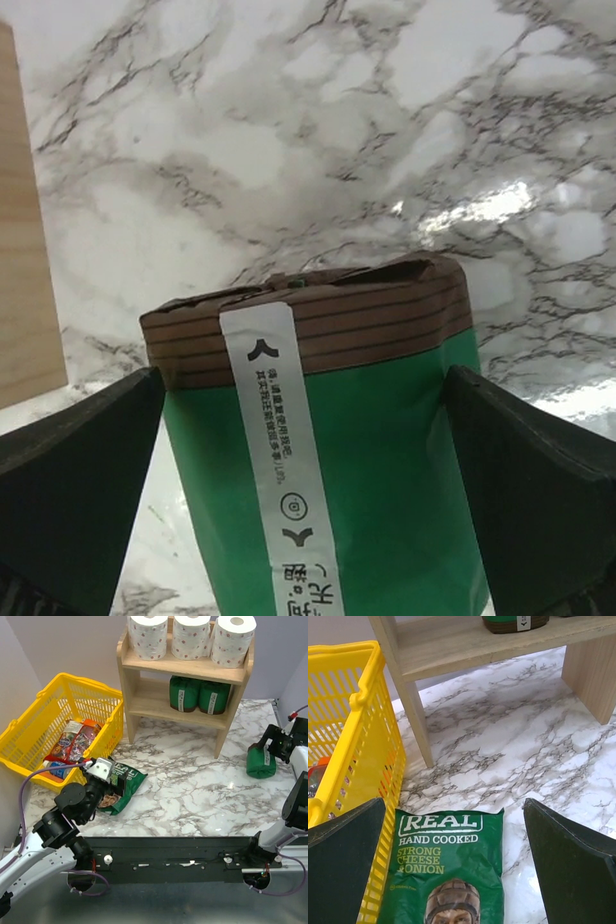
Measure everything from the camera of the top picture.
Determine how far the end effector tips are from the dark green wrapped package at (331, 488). 3.3 centimetres.
